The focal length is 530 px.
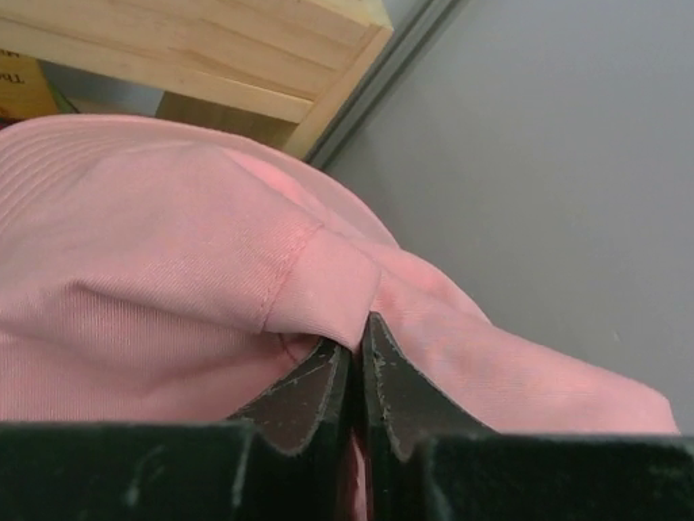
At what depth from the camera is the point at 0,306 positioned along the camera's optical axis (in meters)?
0.124

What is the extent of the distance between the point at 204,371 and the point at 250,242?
0.120 ft

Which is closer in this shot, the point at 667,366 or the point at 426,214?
the point at 667,366

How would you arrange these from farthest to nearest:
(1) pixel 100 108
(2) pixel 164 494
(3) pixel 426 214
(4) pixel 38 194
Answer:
1. (3) pixel 426 214
2. (1) pixel 100 108
3. (4) pixel 38 194
4. (2) pixel 164 494

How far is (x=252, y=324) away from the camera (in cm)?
12.2

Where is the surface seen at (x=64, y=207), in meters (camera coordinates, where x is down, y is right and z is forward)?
(-0.014, -0.074, 0.142)

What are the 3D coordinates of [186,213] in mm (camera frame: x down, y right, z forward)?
(-12, -40, 134)

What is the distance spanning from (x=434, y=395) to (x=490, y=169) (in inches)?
16.76

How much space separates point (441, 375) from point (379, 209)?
479mm

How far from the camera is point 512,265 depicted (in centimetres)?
45.6

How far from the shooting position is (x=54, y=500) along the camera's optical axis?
1.28 inches

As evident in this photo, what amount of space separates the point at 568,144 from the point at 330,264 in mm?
358

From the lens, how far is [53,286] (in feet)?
0.401

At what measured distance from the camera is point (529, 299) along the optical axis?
1.441 feet

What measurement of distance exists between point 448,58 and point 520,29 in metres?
0.088

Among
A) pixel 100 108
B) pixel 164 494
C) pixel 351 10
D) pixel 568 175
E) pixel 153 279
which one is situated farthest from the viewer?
pixel 100 108

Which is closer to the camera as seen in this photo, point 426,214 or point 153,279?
point 153,279

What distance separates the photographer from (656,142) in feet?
1.190

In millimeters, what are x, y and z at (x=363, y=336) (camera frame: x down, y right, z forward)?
(18, 4, 124)

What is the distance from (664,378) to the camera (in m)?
0.347

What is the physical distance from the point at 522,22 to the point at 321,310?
0.442 meters

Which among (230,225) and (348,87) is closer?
(230,225)

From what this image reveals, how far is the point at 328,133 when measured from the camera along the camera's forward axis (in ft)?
2.211
